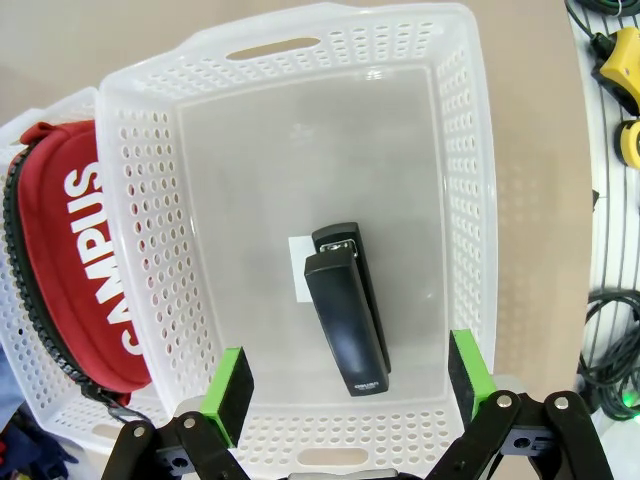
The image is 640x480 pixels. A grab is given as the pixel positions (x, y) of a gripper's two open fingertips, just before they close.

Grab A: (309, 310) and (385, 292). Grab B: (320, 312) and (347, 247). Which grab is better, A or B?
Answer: A

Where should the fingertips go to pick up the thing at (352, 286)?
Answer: [[316, 328], [391, 313]]

